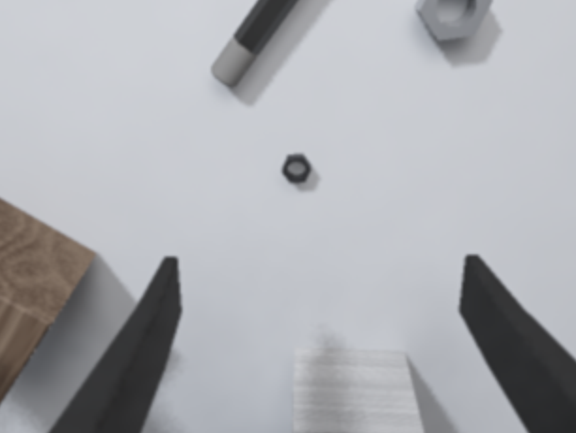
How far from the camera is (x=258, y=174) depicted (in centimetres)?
21.5

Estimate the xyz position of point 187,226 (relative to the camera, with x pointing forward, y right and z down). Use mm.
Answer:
(225, -40, 4)

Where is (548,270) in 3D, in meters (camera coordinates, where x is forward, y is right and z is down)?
(0.230, 0.100, 0.020)

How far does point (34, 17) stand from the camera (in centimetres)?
19.1

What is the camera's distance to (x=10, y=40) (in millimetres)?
195

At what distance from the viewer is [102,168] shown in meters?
0.21

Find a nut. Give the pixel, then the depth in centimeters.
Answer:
(300, 176), 21.2 centimeters

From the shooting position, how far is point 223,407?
26.6 centimetres

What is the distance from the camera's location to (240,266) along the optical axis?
0.764 ft

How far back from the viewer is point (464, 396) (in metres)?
0.26

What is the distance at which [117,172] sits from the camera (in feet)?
0.71
